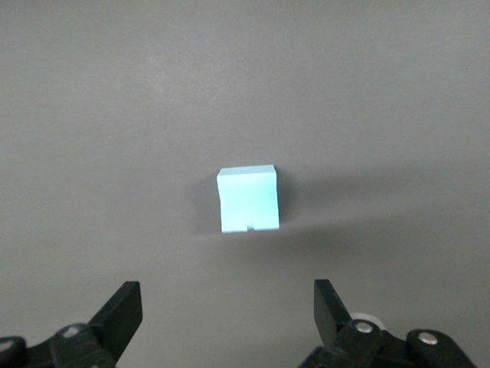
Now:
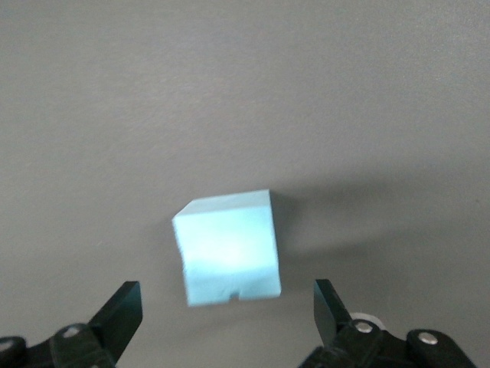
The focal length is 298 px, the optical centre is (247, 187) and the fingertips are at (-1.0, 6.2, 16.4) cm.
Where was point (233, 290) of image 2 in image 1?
[250, 226]
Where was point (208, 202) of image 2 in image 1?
[233, 170]
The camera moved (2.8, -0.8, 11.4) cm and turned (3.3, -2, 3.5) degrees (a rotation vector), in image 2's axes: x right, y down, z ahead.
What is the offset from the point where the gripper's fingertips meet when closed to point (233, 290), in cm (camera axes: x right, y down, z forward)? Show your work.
Match in image 1: (250, 226)
Lens distortion: small
Without the rotation = (250, 226) rotated by (-3.3, 2, -3.5) degrees = (263, 243)
Shift in y = 243 − 290 = -47 px
Pixels from centre = 243 − 187 = 56 px
Depth = (focal length × move down − pixels from centre × move ahead) / shift = (298 × (-0.8) − 56 × 11.4) / (-47) = (-238.4 − 638.4) / (-47) = -876.8 / (-47) = 18.7 cm
Right of the camera = (x − centre x) × depth / focal length = (233 − 247) × 18.7 / 298 = -0.9 cm
Down from the camera = (y − centre y) × depth / focal length = (290 − 187) × 18.7 / 298 = 6.5 cm
Offset = (right, down, depth) − fingertips = (-0.9, 6.5, 18.7) − (-1.0, 6.2, 16.4) = (0.1, 0.3, 2.3) cm
If I closed now, would that point be between the fingertips? no
